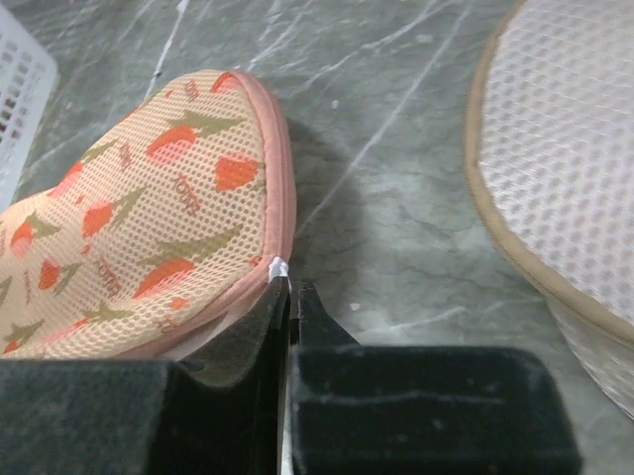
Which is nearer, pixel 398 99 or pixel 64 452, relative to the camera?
pixel 64 452

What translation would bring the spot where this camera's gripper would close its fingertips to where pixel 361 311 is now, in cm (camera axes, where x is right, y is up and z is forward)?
(2.8, -1.5, 4.2)

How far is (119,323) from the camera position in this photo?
0.185m

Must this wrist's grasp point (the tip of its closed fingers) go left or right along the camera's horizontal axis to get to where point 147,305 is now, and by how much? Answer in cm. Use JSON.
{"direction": "left", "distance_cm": 6.5}

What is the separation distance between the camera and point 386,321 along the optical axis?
0.185 m

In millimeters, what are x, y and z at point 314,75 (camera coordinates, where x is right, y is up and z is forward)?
(-1, 91, 241)

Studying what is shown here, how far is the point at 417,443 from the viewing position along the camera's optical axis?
0.029 metres

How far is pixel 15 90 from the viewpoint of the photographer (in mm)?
341

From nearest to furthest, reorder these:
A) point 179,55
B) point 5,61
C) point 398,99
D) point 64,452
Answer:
1. point 64,452
2. point 398,99
3. point 179,55
4. point 5,61

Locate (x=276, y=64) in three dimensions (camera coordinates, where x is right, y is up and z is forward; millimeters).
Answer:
(-24, 104, 257)

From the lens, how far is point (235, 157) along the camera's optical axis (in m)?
0.186

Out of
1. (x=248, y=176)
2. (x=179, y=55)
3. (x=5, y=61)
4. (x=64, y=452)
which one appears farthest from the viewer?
(x=5, y=61)

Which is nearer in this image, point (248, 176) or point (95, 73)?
point (248, 176)

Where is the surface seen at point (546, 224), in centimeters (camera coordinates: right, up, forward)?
(6.8, 0.4, 12.8)

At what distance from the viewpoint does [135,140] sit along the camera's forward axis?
0.226 metres

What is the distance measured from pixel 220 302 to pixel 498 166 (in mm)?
112

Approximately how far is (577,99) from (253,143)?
0.392ft

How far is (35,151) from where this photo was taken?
1.202ft

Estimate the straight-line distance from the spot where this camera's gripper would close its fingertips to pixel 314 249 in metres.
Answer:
0.064

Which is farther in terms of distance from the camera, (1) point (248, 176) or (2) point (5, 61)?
(2) point (5, 61)

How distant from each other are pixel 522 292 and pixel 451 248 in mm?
32

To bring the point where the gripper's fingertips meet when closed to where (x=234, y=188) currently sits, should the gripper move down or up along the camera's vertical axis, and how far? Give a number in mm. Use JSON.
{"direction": "up", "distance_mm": 39}

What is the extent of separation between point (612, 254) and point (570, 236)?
0.011m

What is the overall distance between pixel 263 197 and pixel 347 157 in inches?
2.43

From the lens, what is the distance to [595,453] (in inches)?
5.55

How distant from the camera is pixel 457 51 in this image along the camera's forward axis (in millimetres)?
203

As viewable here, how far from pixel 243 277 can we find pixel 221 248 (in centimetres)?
1.7
